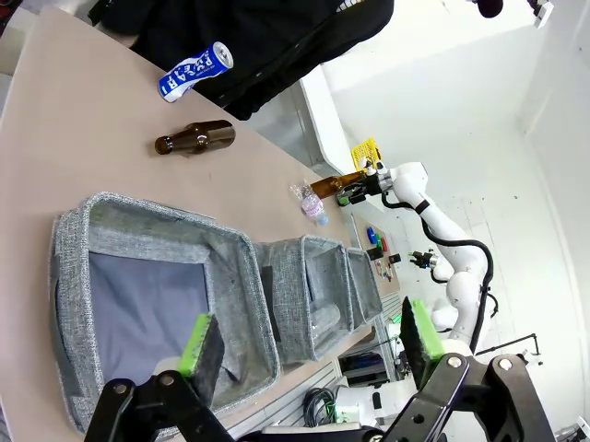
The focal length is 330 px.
Point (138, 324) lies at roughly 1 ft from the camera.
The camera is separated from point (450, 97) by 9 ft.
From the lens, point (536, 215) is about 10 ft away.
Looking through the camera, point (517, 213) is about 10 ft away.
From the camera's viewpoint, the closer of point (493, 70) and point (539, 227) is point (493, 70).
distance from point (450, 97) to point (312, 304) is roughly 9 ft
